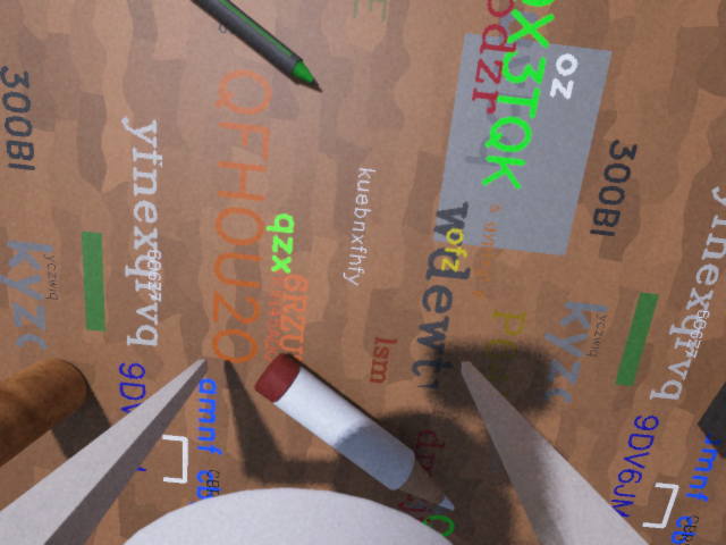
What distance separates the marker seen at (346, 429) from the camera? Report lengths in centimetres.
15.2cm or so.
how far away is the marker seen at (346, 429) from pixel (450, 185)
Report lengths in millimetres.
Just about 108mm.
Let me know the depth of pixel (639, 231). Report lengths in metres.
The depth is 0.153m.
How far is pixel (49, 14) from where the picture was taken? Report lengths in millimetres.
I'd say 136mm.
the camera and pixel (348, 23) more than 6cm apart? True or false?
true
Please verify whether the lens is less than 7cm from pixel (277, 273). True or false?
false
